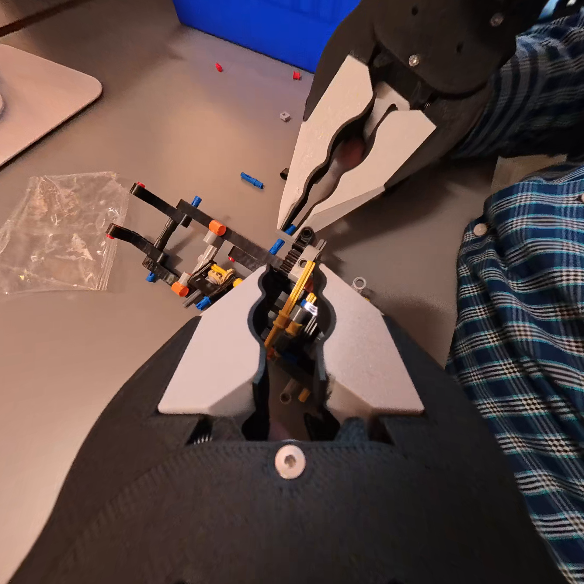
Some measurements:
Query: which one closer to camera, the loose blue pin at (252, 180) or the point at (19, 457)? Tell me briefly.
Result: The point at (19, 457) is the nearer one.
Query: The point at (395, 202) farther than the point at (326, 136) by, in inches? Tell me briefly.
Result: Around 4 inches deeper.
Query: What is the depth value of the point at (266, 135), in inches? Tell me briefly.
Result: The point at (266, 135) sits about 10 inches away.
